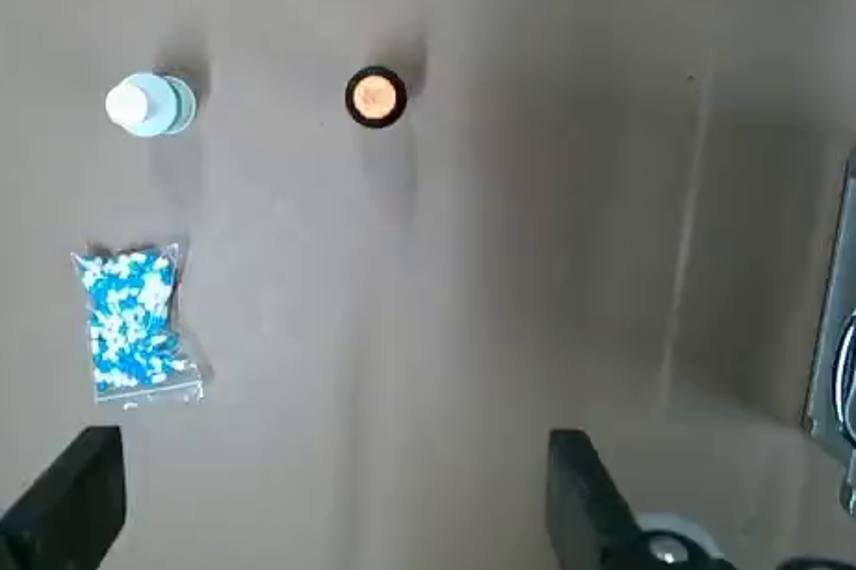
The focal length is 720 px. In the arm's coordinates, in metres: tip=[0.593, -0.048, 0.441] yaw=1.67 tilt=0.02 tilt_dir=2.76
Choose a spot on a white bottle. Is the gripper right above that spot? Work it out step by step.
White bottle: at (155, 104)
Going straight down, the gripper lands at: (372, 209)
Offset right in the picture ≈ -0.153 m
Offset up in the picture ≈ 0.084 m
Picture right, in the arm's axes = (cos(yaw), sin(yaw)) = (cos(1.67), sin(1.67)) = (-0.099, 0.995)
Picture up, in the arm's axes = (-sin(yaw), cos(yaw)) = (-0.995, -0.099)
Move = offset right · picture right + offset up · picture up = -0.153 · (-0.099, 0.995) + 0.084 · (-0.995, -0.099) = (-0.068, -0.161) m
New position = tip + move = (0.593, -0.048) + (-0.068, -0.161) = (0.525, -0.209) m
Distance to move = √((-0.068)² + (-0.161)²) = 0.175 m
Lined up (within 0.02 m)? 0.175 ≥ 0.02, so no
